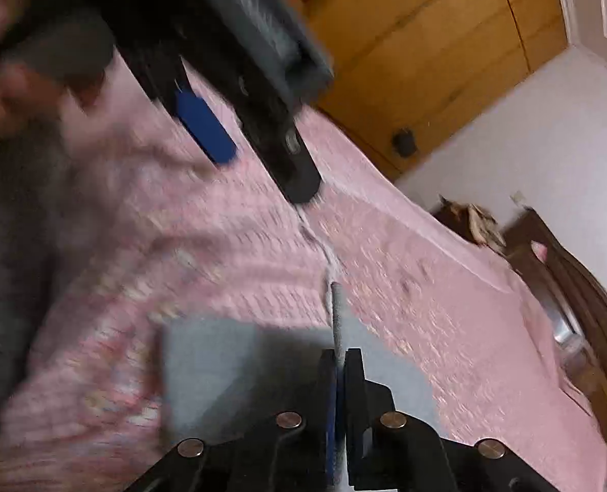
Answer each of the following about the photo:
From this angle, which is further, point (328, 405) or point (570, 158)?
point (570, 158)

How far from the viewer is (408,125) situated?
1.910 m

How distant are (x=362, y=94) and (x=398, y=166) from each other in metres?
0.729

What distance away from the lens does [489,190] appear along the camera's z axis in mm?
1932

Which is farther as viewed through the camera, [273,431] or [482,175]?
[482,175]

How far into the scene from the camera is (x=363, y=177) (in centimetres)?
53.1

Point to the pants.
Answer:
(220, 373)

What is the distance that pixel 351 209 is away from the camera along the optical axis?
39.0 centimetres

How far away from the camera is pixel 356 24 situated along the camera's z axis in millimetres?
1278

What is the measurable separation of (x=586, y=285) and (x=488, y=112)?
146.1 cm

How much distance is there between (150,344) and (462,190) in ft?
7.643

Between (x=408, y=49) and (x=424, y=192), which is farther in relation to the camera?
(x=424, y=192)

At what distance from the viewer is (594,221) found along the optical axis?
1.387 m

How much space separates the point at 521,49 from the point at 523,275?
5.274 ft

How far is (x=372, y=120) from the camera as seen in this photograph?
5.926 ft

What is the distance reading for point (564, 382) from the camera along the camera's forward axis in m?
1.024

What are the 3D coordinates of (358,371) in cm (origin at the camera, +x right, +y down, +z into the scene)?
(1.8, 4.3, 10.1)

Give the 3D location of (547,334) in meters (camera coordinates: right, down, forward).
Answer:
(1.177, 0.412, 1.162)
